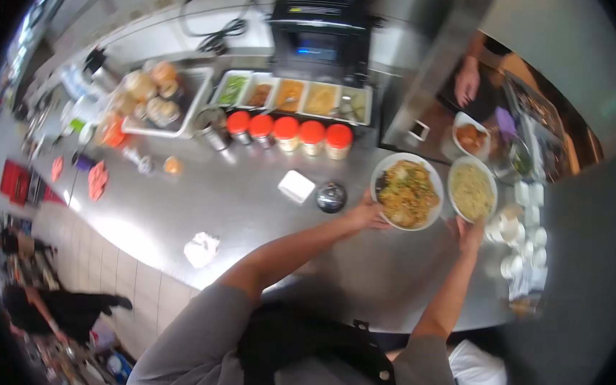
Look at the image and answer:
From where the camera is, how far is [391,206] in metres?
0.539

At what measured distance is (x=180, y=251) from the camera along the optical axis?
55.8cm

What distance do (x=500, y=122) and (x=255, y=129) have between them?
90.5 cm

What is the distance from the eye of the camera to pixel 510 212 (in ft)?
1.581

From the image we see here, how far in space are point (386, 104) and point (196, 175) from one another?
0.634m

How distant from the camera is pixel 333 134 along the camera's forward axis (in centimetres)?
53.3

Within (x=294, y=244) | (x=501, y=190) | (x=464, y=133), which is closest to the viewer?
(x=294, y=244)

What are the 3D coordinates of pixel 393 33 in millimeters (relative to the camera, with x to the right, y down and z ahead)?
(206, -389, 406)

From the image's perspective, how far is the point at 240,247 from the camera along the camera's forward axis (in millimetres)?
568

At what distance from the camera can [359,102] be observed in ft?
1.962

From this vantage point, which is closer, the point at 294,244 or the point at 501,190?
the point at 294,244

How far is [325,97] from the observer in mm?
578

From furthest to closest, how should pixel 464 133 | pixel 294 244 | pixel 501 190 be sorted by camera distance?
pixel 501 190, pixel 464 133, pixel 294 244

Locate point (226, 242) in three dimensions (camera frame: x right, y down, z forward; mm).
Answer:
(-228, 141, 576)

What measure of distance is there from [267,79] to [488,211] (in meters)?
0.798

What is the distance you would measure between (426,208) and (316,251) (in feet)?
1.042

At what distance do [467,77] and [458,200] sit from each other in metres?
0.418

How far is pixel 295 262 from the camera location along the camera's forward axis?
377 millimetres

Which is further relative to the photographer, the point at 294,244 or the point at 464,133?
the point at 464,133

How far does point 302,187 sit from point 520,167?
31.94 inches

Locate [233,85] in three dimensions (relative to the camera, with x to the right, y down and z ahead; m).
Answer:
(-0.238, -0.335, 0.611)

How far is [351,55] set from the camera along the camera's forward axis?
32.1 centimetres
